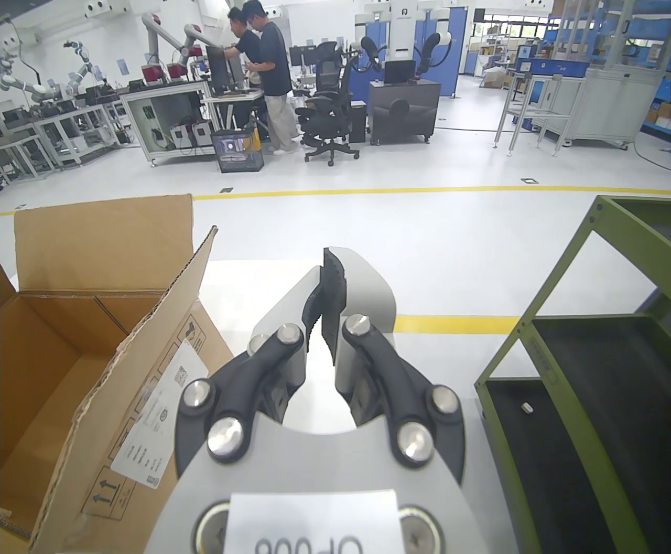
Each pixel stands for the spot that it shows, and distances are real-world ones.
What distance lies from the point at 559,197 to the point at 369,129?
232.1 cm

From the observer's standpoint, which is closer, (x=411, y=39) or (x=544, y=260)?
(x=544, y=260)

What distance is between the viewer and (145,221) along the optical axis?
0.31 metres

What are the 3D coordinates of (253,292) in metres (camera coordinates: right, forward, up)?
(-0.152, 0.529, -0.048)

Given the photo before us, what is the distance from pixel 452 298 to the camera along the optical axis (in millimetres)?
1241

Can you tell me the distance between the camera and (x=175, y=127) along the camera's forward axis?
3.03 m

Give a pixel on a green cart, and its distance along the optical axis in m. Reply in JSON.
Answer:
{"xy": [577, 368], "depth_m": 0.498}

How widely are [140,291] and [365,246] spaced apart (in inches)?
55.70

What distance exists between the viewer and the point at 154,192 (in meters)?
2.60

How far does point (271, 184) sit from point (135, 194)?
1477 mm

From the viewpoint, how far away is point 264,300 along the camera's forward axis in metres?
0.51

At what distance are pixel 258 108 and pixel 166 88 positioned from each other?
1052 mm

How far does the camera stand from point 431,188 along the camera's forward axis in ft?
7.14

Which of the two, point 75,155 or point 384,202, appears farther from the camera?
point 75,155

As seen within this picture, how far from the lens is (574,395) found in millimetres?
451

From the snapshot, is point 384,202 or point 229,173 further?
point 229,173

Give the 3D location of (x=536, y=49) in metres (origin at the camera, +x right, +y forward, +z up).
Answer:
(3.084, 3.216, 3.215)

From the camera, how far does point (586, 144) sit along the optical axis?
2.91m
